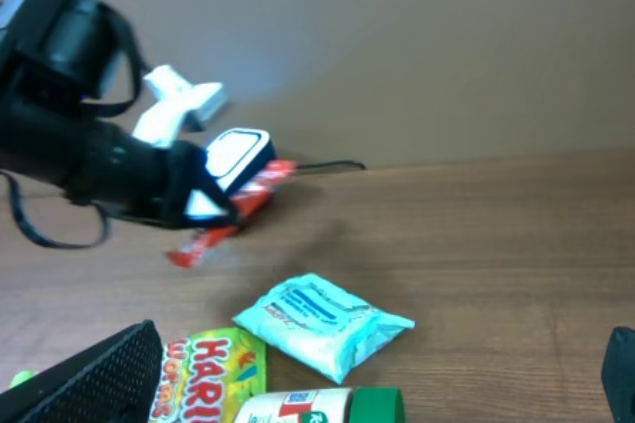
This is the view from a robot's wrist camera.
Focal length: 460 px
| planar gripper move to the jar at (337, 412) | 2.2 cm left; 12.4 cm down |
| the wipes packet at (308, 317) lateral side relative to the gripper | Left |
| remaining fingertip advance to the jar at (337, 412) | 8.3 cm |
| estimated depth of the wipes packet at (308, 317) | 35.3 cm |
